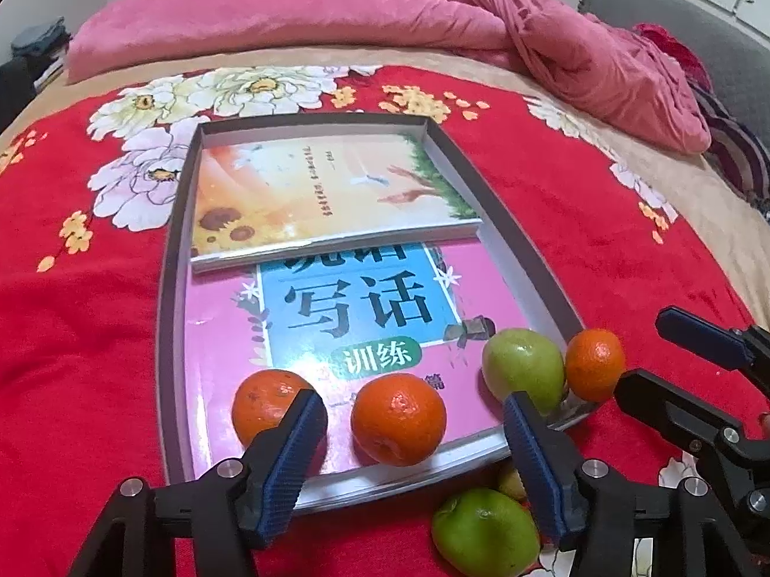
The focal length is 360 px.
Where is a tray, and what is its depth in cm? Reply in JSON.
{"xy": [226, 323], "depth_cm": 18.0}
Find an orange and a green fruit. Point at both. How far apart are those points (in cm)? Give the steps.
Orange: pixel (399, 414), depth ≈ 13.7 cm
Green fruit: pixel (481, 530), depth ≈ 13.0 cm
Offset across the image ≈ 6.3 cm
Depth offset = 13.7 − 13.0 = 0.7 cm
Straight-line distance = √(offset across the image² + depth offset²) = √(6.3² + 0.7²) = 6.3 cm
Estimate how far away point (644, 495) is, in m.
0.066
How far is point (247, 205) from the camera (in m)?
0.222
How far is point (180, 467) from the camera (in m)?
0.116
